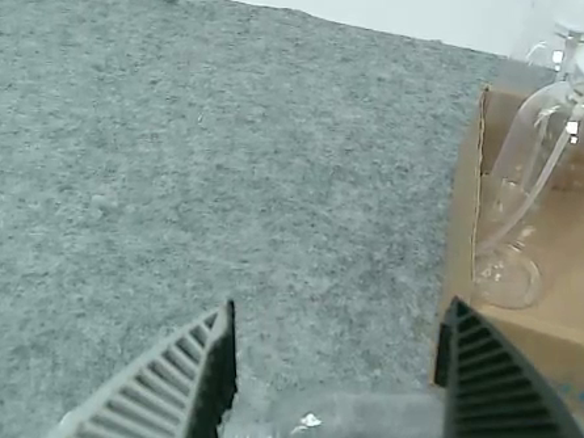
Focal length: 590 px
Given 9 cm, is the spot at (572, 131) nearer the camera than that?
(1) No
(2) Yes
(1)
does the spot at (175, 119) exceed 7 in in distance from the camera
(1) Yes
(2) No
(1)
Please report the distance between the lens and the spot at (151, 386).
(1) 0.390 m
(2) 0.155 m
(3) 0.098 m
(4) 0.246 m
(3)
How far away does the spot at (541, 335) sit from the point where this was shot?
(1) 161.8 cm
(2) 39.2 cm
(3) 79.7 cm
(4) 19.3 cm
(4)
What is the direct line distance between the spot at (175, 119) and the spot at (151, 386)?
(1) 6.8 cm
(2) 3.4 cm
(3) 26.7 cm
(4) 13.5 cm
(3)
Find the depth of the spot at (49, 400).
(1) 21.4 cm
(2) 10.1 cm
(1)
